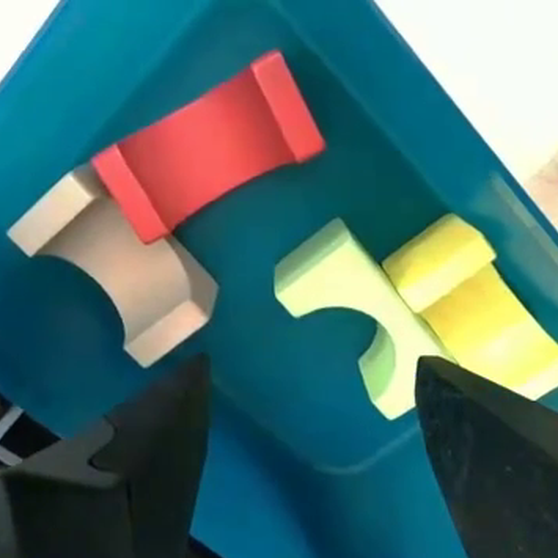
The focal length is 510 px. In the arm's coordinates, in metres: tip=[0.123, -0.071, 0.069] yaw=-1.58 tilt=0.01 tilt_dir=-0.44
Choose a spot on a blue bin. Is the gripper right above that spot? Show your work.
Blue bin: at (321, 495)
Where the gripper would land: (287, 295)
Error right in the picture ≈ 0.017 m
Error up in the picture ≈ -0.095 m
Picture right, in the arm's axes = (cos(yaw), sin(yaw)) = (cos(-1.58), sin(-1.58)) = (-0.009, -1.000)
Picture up, in the arm's axes = (-sin(yaw), cos(yaw)) = (1.000, -0.009)
Move = error right × picture right + error up × picture up = 0.017 × (-0.009, -1.000) + (-0.095) × (1.000, -0.009) = (-0.095, -0.016) m
Goal = tip + move = (0.123, -0.071) + (-0.095, -0.016) = (0.028, -0.087) m
Length of the move = √((-0.095)² + (-0.016)²) = 0.096 m
Lined up (within 0.02 m)? 0.096 ≥ 0.02, so no
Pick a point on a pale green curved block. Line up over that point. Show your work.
Pale green curved block: at (329, 275)
Where the gripper would land: (287, 295)
Error right in the picture ≈ 0.012 m
Error up in the picture ≈ 0.006 m
Picture right, in the arm's axes = (cos(yaw), sin(yaw)) = (cos(-1.58), sin(-1.58)) = (-0.009, -1.000)
Picture up, in the arm's axes = (-sin(yaw), cos(yaw)) = (1.000, -0.009)
Move = error right × picture right + error up × picture up = 0.012 × (-0.009, -1.000) + 0.006 × (1.000, -0.009) = (0.006, -0.012) m
Goal = tip + move = (0.123, -0.071) + (0.006, -0.012) = (0.129, -0.083) m
Length of the move = √(0.006² + (-0.012)²) = 0.013 m
Already lined up (within 0.02 m)? 0.013 < 0.02, so yes
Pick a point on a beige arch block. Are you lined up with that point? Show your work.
Beige arch block: at (73, 227)
Where the gripper would land: (287, 295)
Error right in the picture ≈ -0.066 m
Error up in the picture ≈ 0.020 m
Picture right, in the arm's axes = (cos(yaw), sin(yaw)) = (cos(-1.58), sin(-1.58)) = (-0.009, -1.000)
Picture up, in the arm's axes = (-sin(yaw), cos(yaw)) = (1.000, -0.009)
Move = error right × picture right + error up × picture up = -0.066 × (-0.009, -1.000) + 0.020 × (1.000, -0.009) = (0.021, 0.066) m
Goal = tip + move = (0.123, -0.071) + (0.021, 0.066) = (0.144, -0.005) m
Length of the move = √(0.021² + 0.066²) = 0.069 m
Lined up (within 0.02 m)? 0.069 ≥ 0.02, so no
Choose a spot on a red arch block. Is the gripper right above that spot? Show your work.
Red arch block: at (244, 132)
Where the gripper would land: (287, 295)
Error right in the picture ≈ -0.012 m
Error up in the picture ≈ 0.048 m
Picture right, in the arm's axes = (cos(yaw), sin(yaw)) = (cos(-1.58), sin(-1.58)) = (-0.009, -1.000)
Picture up, in the arm's axes = (-sin(yaw), cos(yaw)) = (1.000, -0.009)
Move = error right × picture right + error up × picture up = -0.012 × (-0.009, -1.000) + 0.048 × (1.000, -0.009) = (0.048, 0.012) m
Goal = tip + move = (0.123, -0.071) + (0.048, 0.012) = (0.171, -0.059) m
Length of the move = √(0.048² + 0.012²) = 0.049 m
Lined up (within 0.02 m)? 0.049 ≥ 0.02, so no
